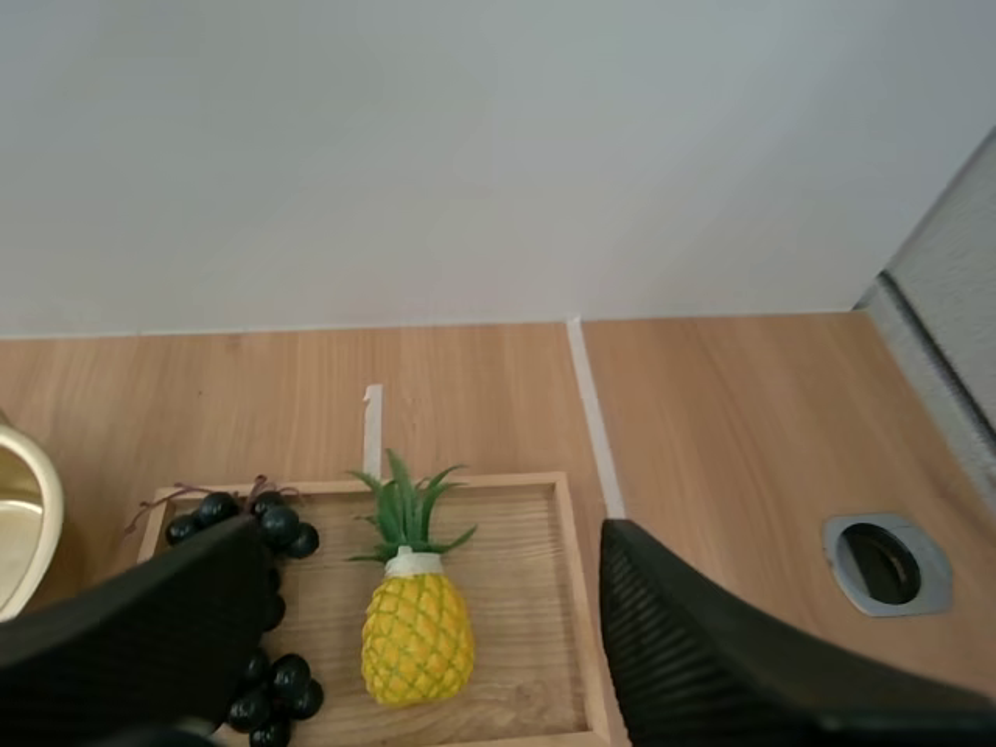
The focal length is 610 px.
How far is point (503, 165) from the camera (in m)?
0.38
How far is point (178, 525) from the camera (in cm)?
33.9
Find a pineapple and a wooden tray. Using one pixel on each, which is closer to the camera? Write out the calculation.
Pineapple: pixel (416, 657), depth ≈ 29.1 cm
Wooden tray: pixel (534, 693), depth ≈ 33.5 cm
Comparison: 29.1 < 33.5
Closer: pineapple
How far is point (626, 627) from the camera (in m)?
0.10
